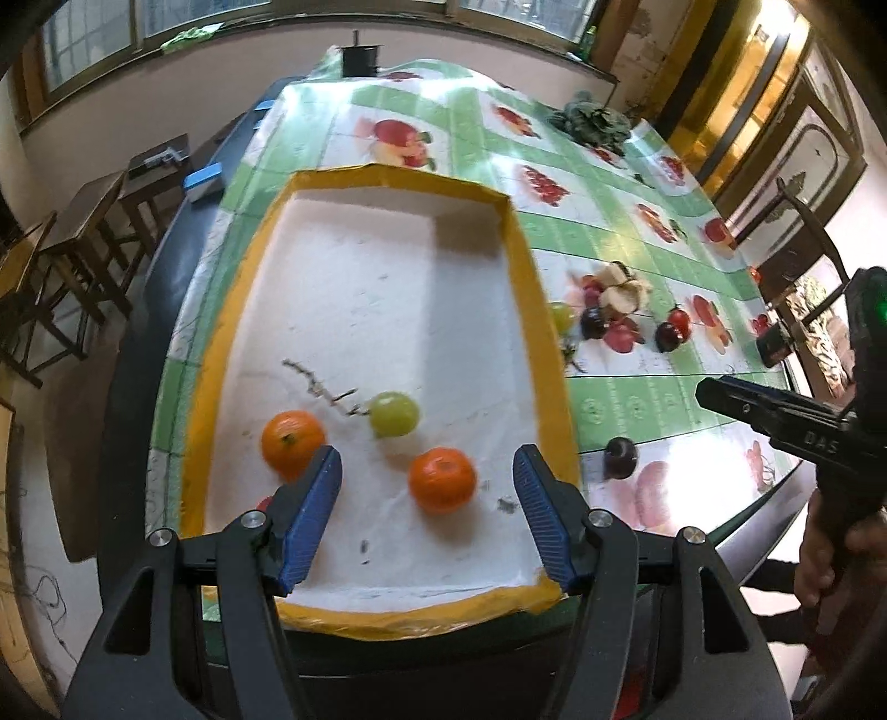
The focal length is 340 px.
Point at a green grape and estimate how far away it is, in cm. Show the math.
Location: (392, 411)
Edges: (369, 415), (420, 412)
Apparent size = √((420 - 369)² + (415 - 412)²) = 51 px
Physical size ≈ 2.8 cm
Depth = focal length · physical size / apparent size = 340 · 2.8 / 51 = 18.7 cm
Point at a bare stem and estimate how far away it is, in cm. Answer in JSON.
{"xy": [315, 388], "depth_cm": 19.6}
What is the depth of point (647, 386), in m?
0.254
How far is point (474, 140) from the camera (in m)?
0.382
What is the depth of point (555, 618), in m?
0.156
